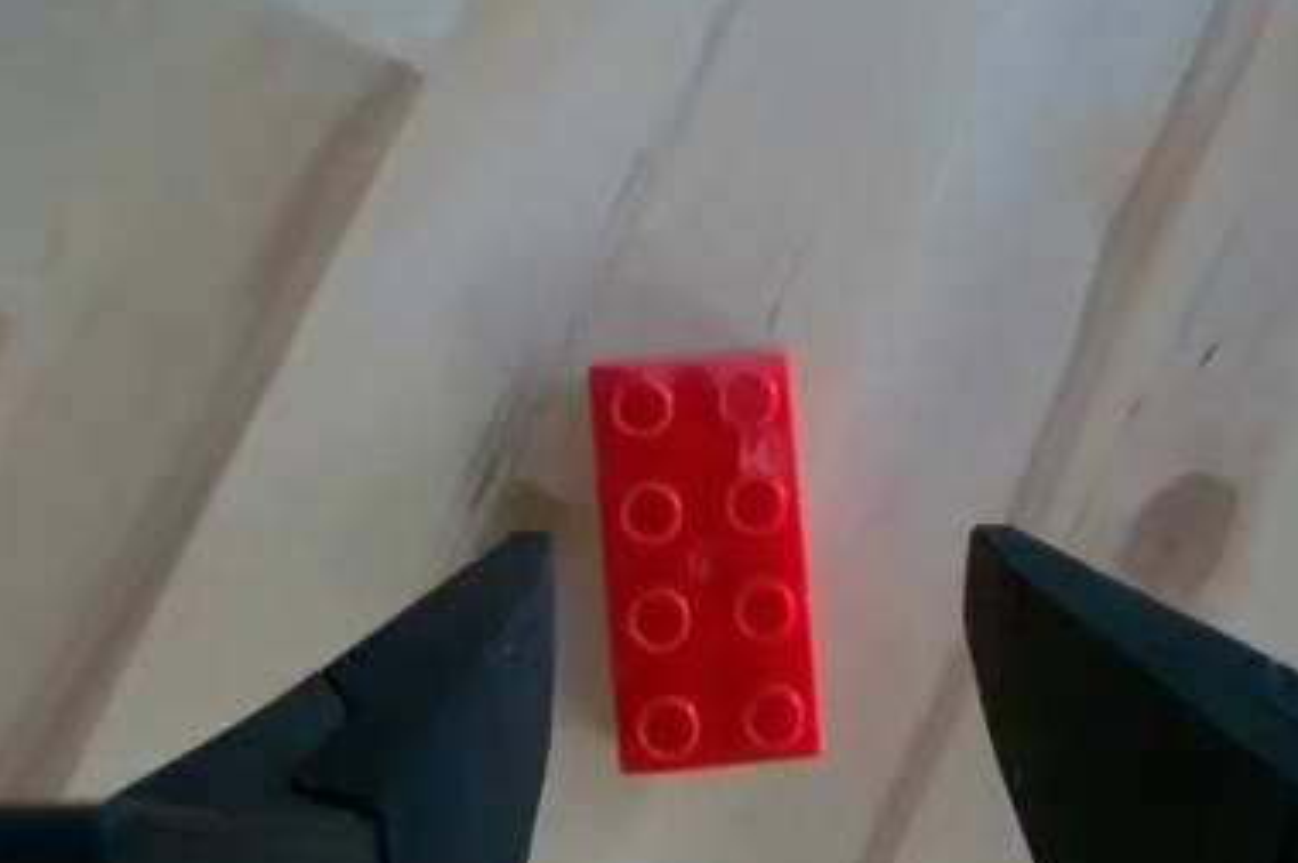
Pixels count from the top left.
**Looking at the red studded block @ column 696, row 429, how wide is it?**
31 millimeters.

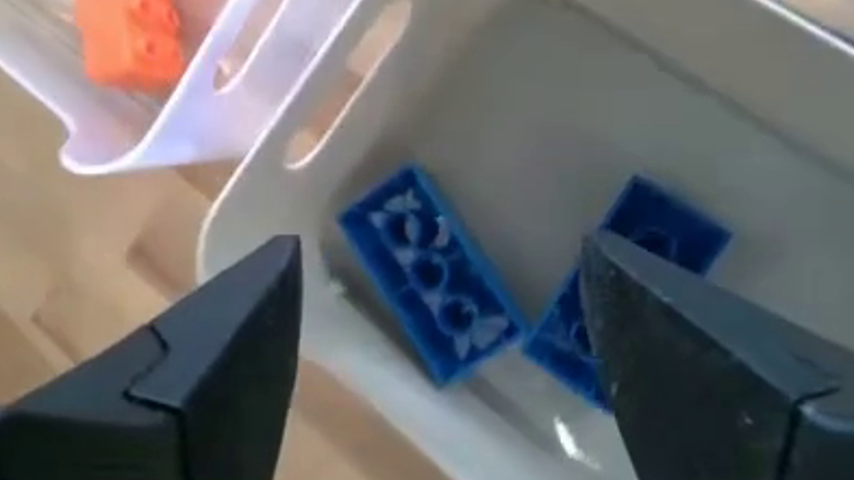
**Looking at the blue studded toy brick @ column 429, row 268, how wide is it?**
34 millimeters.

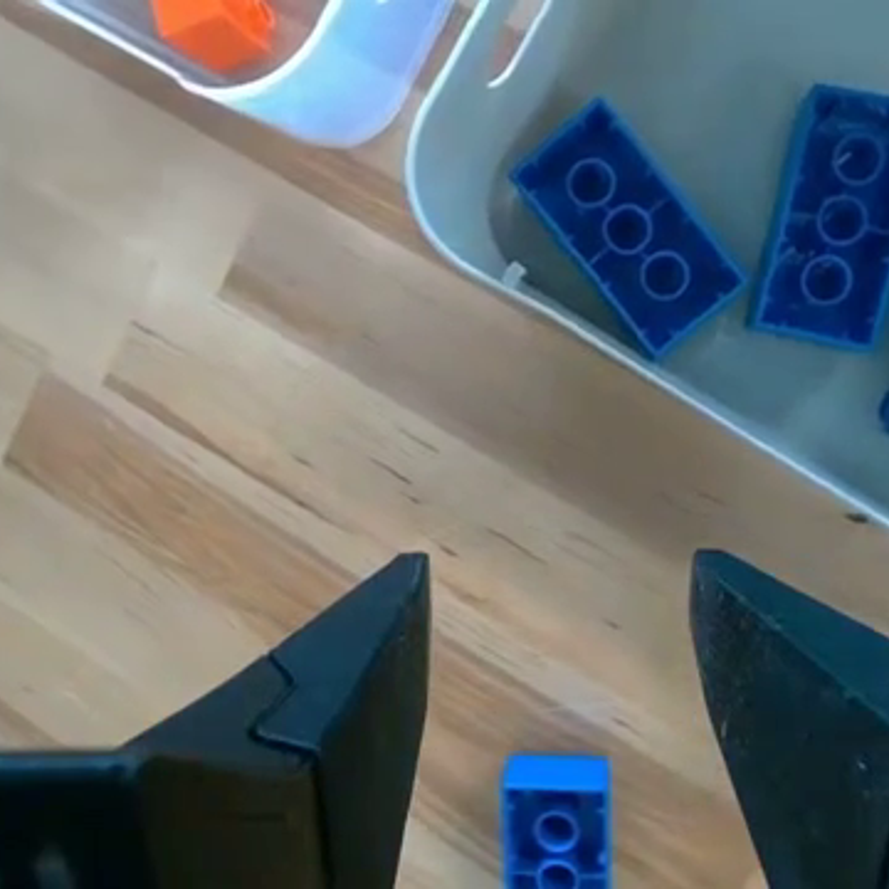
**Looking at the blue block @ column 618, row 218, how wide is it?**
32 millimeters.

